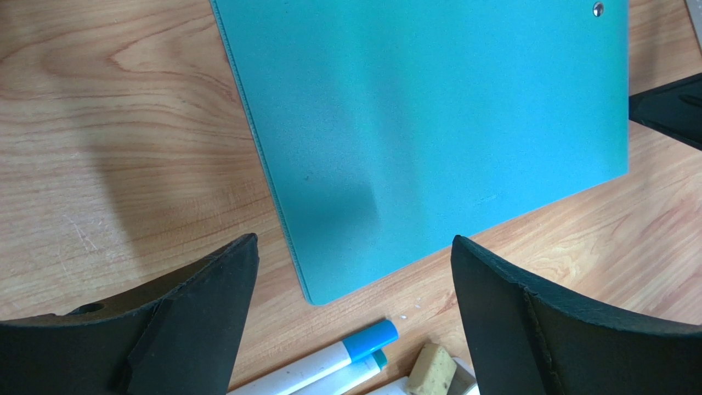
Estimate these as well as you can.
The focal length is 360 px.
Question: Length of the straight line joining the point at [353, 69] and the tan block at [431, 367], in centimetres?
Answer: 16.8 centimetres

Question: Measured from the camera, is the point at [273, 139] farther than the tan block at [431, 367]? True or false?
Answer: false

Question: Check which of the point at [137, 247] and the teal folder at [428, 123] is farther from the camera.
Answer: the teal folder at [428, 123]

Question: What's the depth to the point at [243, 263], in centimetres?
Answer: 12.8 centimetres

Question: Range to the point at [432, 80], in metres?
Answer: 0.186 metres

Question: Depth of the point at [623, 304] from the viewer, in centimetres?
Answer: 31.8 centimetres

